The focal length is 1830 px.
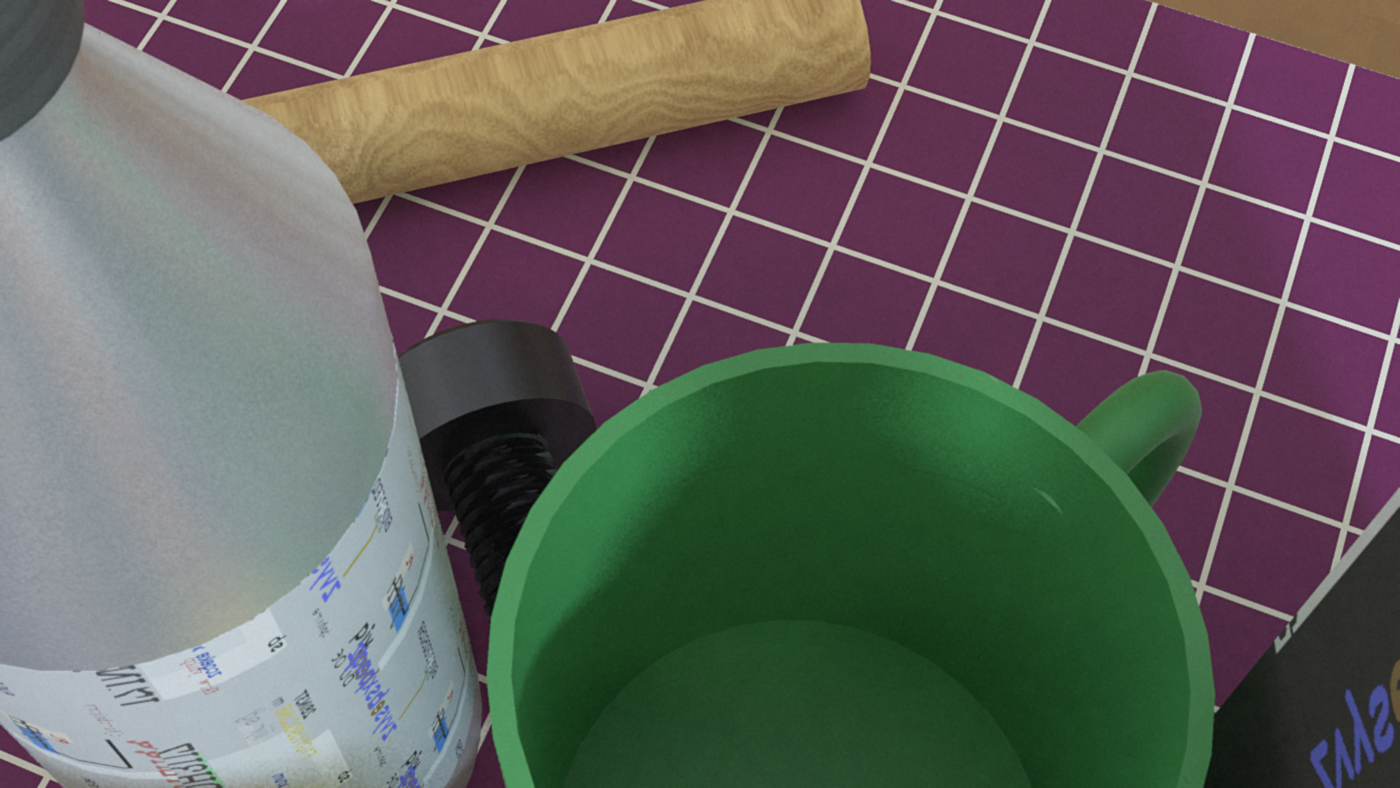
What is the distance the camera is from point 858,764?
31.7 centimetres

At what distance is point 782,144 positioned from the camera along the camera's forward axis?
38.5cm

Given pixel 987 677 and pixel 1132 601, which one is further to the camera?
pixel 987 677

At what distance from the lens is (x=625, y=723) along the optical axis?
1.050ft

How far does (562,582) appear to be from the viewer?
0.838 feet

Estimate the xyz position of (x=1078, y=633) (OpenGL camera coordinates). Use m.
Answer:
(0.056, -0.035, -0.270)

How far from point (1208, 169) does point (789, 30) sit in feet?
0.307

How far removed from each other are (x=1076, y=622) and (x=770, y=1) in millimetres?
157

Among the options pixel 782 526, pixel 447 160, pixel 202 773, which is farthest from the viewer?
pixel 447 160

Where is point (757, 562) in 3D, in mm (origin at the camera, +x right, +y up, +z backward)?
(10, -28, -305)

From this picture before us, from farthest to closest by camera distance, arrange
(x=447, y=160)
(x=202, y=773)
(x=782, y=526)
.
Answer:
(x=447, y=160) → (x=782, y=526) → (x=202, y=773)

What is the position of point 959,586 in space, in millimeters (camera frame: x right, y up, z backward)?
(42, -31, -296)

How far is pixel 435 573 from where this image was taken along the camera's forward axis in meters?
0.257

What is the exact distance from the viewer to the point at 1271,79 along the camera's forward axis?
1.298ft

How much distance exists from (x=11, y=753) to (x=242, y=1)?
6.71 inches

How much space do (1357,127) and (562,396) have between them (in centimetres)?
18.8

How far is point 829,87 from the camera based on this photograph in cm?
37.7

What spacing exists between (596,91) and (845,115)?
58 millimetres

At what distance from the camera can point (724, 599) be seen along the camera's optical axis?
1.036 feet

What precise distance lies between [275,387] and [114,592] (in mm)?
26

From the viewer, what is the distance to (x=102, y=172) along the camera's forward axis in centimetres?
16.8

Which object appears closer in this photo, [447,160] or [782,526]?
[782,526]

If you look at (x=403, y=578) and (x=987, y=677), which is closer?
(x=403, y=578)
